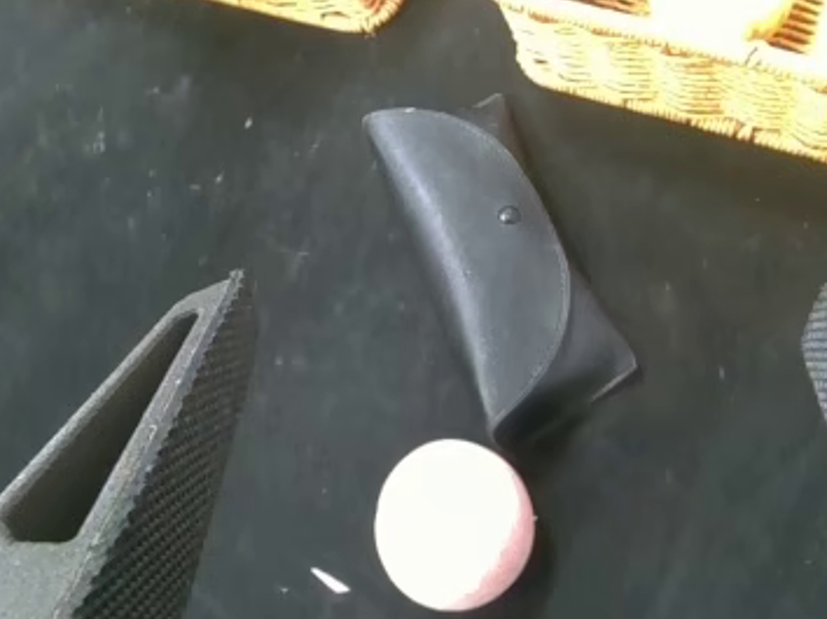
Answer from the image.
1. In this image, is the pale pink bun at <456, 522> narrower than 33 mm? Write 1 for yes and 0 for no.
0
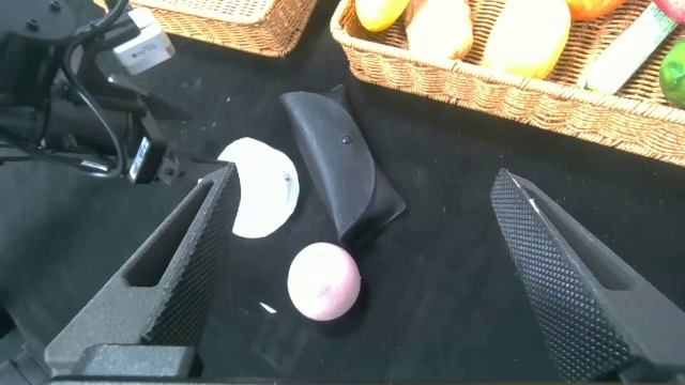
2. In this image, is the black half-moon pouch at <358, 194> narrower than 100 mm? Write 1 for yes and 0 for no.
1
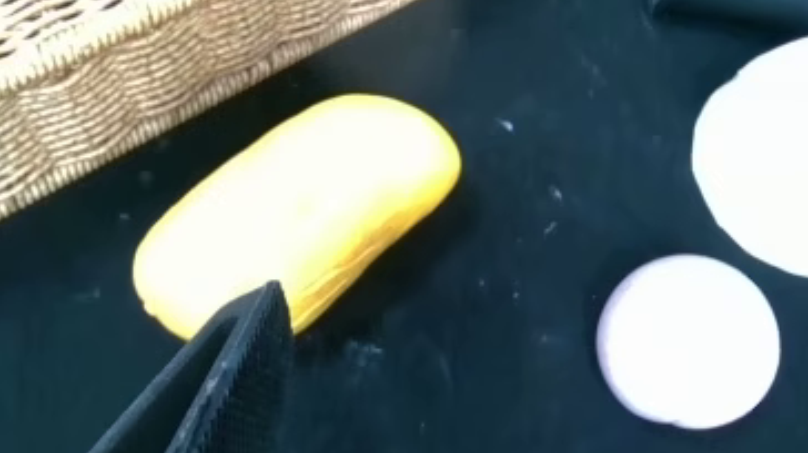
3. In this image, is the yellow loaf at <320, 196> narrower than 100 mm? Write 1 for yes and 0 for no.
1
